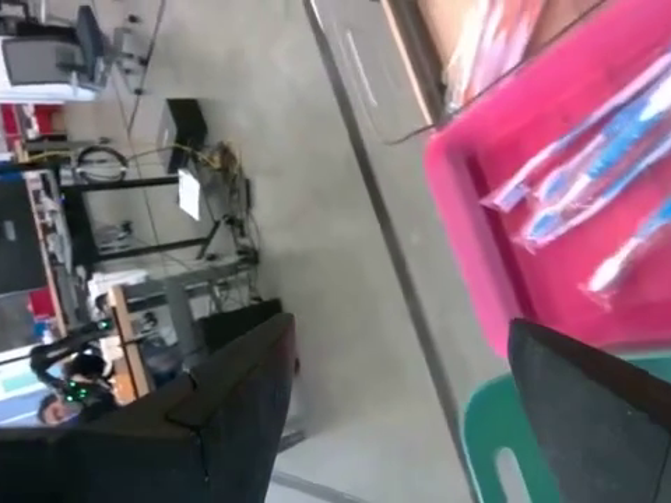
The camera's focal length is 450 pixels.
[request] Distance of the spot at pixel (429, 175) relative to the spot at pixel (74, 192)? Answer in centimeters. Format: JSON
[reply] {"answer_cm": 287.5}
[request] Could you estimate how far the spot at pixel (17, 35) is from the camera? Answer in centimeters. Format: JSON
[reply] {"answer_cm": 371.1}
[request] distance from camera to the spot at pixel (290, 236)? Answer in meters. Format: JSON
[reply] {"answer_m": 2.524}
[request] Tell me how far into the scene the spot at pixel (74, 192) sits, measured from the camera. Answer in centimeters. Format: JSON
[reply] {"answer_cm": 274.5}
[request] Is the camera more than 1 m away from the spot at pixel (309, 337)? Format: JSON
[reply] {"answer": true}
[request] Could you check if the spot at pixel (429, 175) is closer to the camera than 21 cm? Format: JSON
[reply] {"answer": false}
